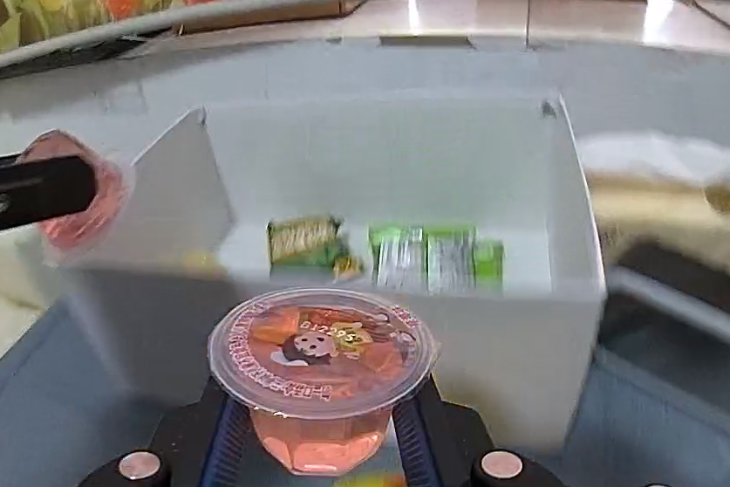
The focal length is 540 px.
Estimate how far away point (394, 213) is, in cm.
43.2
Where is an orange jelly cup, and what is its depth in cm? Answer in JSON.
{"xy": [317, 364], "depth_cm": 10.7}
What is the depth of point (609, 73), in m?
0.418
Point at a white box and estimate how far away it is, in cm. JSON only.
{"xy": [497, 168], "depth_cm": 38.4}
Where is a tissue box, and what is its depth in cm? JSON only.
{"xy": [710, 226], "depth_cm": 26.7}
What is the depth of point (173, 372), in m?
0.303
